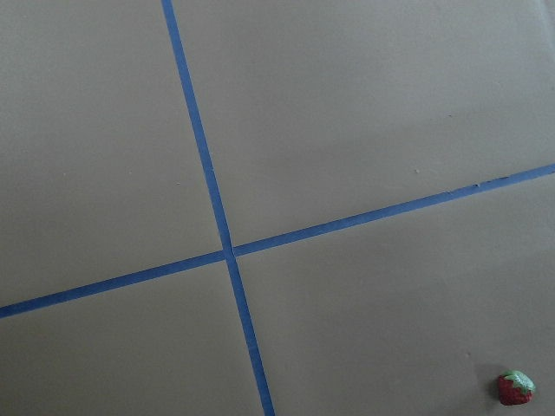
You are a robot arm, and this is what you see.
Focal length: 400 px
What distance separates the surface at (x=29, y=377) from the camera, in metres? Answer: Roughly 0.369 metres
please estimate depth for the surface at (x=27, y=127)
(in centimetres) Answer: Roughly 39.1 centimetres
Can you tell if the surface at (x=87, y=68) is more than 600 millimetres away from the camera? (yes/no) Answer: No
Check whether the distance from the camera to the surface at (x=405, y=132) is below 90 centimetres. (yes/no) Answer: Yes
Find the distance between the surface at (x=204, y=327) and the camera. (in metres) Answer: Roughly 0.387 metres
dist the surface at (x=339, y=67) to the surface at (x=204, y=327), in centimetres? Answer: Roughly 29.8 centimetres
